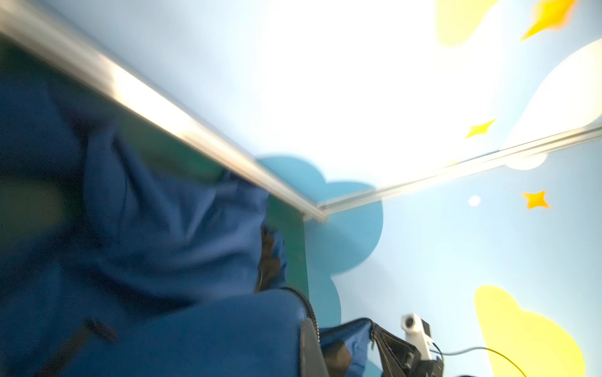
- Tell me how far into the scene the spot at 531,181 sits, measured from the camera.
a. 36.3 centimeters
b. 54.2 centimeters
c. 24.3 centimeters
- b.
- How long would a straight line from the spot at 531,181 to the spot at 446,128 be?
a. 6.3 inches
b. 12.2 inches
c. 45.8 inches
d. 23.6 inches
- b.
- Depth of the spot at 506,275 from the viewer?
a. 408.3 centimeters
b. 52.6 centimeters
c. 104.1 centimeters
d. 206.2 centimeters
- b.
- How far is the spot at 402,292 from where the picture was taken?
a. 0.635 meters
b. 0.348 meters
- a.
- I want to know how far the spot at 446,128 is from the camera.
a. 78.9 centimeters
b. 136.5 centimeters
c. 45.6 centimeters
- c.
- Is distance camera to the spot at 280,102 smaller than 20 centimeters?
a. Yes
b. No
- b.
